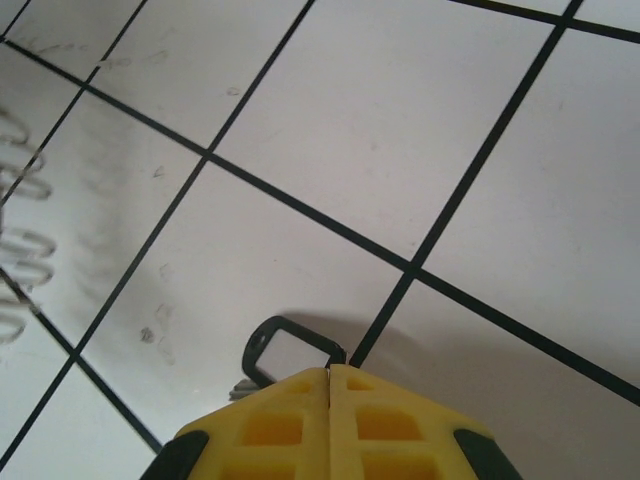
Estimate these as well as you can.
Query: Say the depth of pixel (558, 81). In cm, please. Tell me briefly.
Result: Estimated at 12.8 cm.
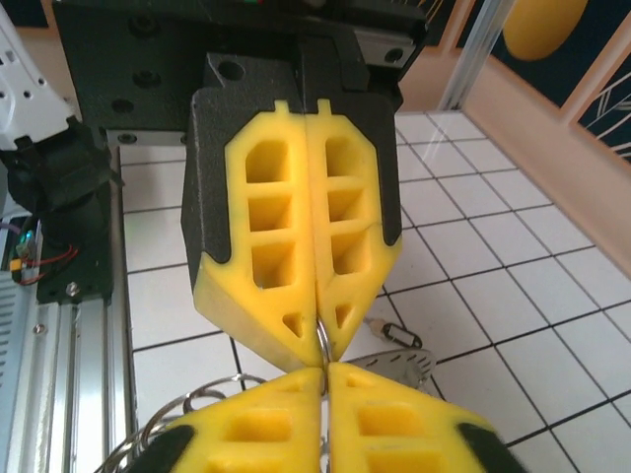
Query: Say the depth of pixel (29, 397). In cm, please. Tell me briefly.
Result: Estimated at 34.7 cm.
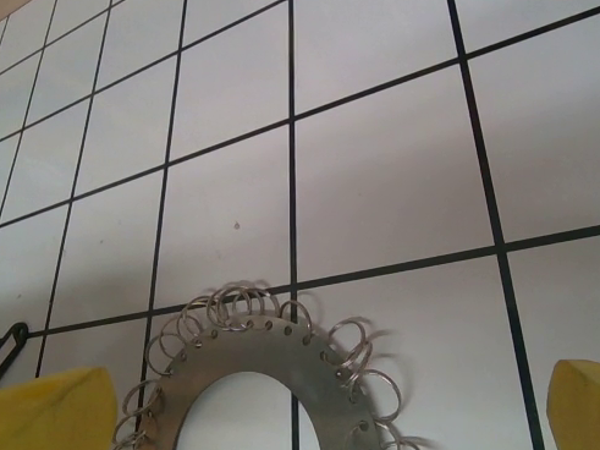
Query: Say the depth of pixel (429, 149). In cm, please. Tell me briefly.
Result: Estimated at 22.7 cm.
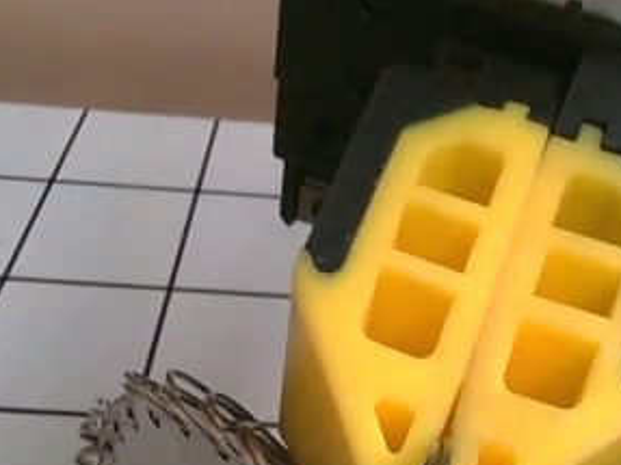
Query: Say the depth of pixel (555, 96). In cm, please. Tell me briefly.
Result: Estimated at 12.7 cm.
